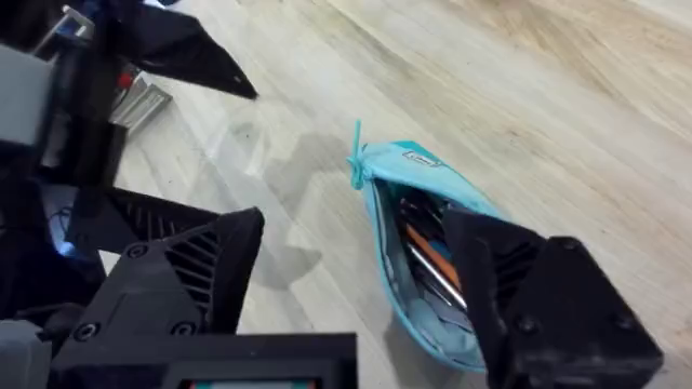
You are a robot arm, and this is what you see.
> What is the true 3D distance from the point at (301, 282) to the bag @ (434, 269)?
0.158 metres
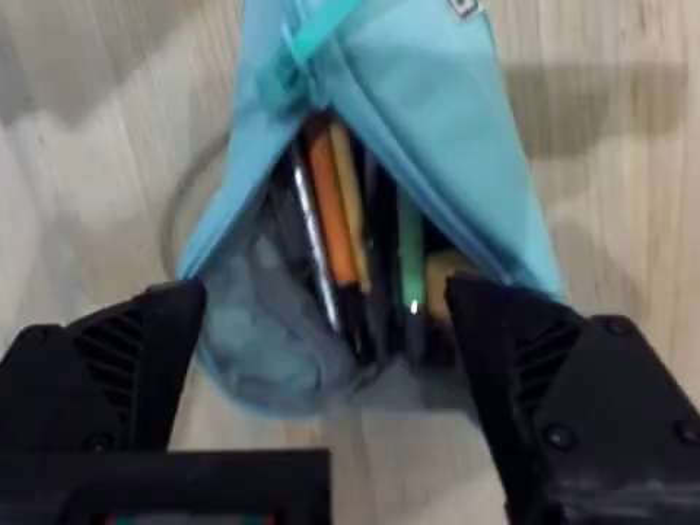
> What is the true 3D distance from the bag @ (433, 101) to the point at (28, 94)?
0.205 metres
